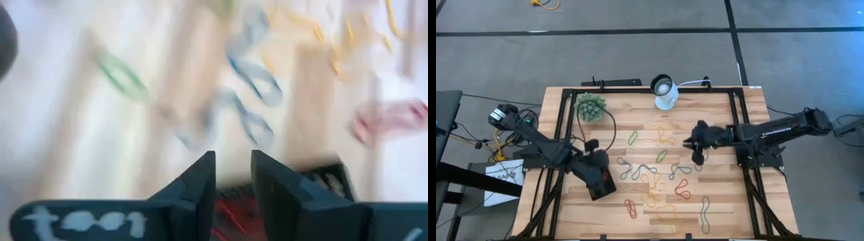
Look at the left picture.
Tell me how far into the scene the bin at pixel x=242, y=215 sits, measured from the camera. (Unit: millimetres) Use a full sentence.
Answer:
The bin at pixel x=242, y=215 is at a depth of 234 mm.
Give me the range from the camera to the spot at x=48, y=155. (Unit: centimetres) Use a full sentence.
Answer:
The camera is separated from the spot at x=48, y=155 by 28.0 cm.
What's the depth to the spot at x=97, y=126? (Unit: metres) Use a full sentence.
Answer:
Along the camera's viewing axis, the spot at x=97, y=126 is 0.282 m out.
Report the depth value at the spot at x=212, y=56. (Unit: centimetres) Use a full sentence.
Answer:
The spot at x=212, y=56 appears at a camera distance of 28.7 cm.
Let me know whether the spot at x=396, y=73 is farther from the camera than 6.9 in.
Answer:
yes
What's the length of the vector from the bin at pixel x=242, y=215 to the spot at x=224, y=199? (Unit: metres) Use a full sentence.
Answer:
The distance separating the bin at pixel x=242, y=215 and the spot at x=224, y=199 is roughly 0.025 m.
